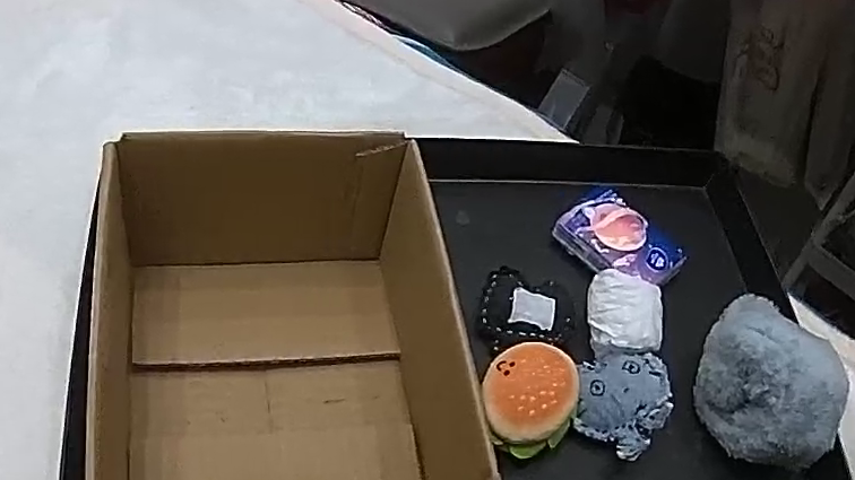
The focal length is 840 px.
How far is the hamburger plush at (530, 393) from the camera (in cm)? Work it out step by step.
Actual size ≈ 5.8 cm
Endpoints: (530, 341), (530, 456)
Apparent size = 456 - 341 = 115 px
Distance from the camera = focal length × actual size / apparent size = 840 × 5.8 / 115 = 42.4 cm
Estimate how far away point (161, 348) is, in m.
0.421
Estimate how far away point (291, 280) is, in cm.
45.3
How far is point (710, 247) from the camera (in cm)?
50.2
